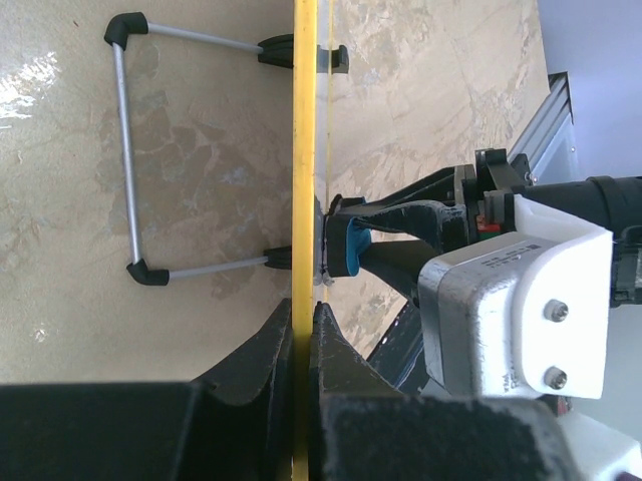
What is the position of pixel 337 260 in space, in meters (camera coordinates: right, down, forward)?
(0.006, 0.009, 0.228)

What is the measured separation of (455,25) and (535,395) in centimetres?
44.2

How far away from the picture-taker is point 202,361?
283mm

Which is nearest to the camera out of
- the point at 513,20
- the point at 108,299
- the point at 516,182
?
the point at 516,182

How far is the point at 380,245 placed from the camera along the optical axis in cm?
25.1

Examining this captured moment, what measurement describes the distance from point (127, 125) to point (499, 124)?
0.472 m

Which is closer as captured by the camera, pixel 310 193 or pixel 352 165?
pixel 310 193

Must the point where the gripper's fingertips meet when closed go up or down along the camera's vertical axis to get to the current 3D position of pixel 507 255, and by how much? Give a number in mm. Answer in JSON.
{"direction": "up", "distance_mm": 21}

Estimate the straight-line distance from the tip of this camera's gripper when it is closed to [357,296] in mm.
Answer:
244

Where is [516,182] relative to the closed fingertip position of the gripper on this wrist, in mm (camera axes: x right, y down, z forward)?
(84, -49, 8)

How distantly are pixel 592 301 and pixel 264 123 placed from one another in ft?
0.800

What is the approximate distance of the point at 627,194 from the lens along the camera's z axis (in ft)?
0.511

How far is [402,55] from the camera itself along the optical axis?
379 mm

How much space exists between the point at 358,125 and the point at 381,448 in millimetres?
346

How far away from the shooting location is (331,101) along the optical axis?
328 mm

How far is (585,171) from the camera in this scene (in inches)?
28.92

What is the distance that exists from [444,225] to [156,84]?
0.193 metres

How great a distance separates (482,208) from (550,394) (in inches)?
2.93

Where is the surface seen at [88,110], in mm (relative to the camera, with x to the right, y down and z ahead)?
(-132, -74, 214)

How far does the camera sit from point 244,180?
284 mm

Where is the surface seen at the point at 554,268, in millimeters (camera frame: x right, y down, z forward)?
(56, 6, 95)

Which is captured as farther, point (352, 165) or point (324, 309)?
point (352, 165)

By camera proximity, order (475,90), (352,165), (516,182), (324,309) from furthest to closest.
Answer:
(475,90)
(352,165)
(516,182)
(324,309)

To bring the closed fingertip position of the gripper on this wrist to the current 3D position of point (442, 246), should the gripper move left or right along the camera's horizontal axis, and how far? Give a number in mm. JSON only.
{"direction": "right", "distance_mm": 54}

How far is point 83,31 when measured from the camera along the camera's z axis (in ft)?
0.680

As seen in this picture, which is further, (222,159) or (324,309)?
(222,159)

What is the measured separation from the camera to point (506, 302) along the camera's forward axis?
9.5 cm
